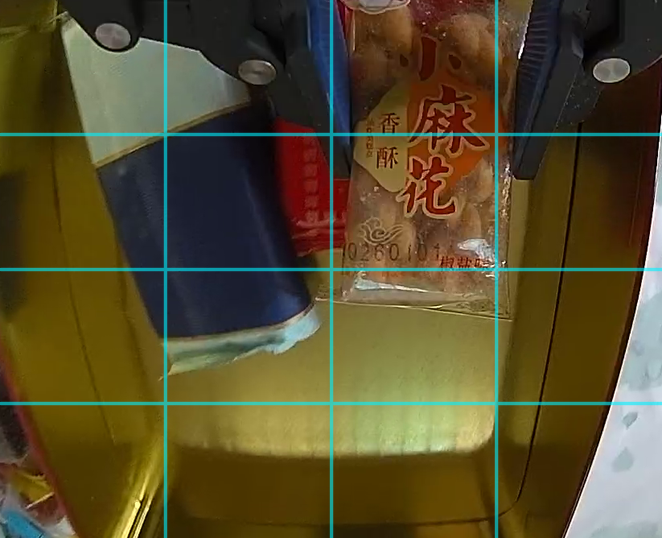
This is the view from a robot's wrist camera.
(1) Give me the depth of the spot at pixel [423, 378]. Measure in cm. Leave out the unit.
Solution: 17.2
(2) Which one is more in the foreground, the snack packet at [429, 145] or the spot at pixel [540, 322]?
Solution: snack packet at [429, 145]
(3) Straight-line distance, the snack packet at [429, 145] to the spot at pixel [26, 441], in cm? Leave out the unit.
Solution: 19.8
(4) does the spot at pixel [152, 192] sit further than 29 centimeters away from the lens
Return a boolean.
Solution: False
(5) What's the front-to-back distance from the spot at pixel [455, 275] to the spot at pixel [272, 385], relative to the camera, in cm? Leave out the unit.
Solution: 5.6
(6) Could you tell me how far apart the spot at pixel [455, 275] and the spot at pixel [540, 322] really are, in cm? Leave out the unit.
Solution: 5.8
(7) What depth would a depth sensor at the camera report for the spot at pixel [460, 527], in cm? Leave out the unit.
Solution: 18.5
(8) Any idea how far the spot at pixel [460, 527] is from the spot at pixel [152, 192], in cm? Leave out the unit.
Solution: 17.4
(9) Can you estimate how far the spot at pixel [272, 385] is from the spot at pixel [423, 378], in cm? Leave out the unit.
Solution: 5.5
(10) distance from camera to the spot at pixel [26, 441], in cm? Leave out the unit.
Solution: 17.6
